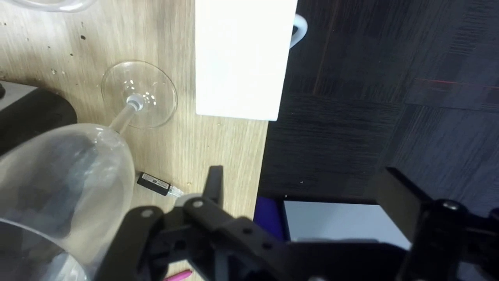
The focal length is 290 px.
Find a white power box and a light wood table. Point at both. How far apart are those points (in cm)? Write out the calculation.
White power box: at (241, 59), depth ≈ 22.7 cm
Light wood table: at (233, 155), depth ≈ 35.1 cm
Offset across the image ≈ 8.4 cm
Depth offset = 35.1 − 22.7 = 12.4 cm
Total distance = √(offset across the image² + depth offset²) = √(8.4² + 12.4²) = 15.0 cm
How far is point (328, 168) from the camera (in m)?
1.261
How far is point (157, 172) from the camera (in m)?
0.364
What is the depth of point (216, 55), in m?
0.225
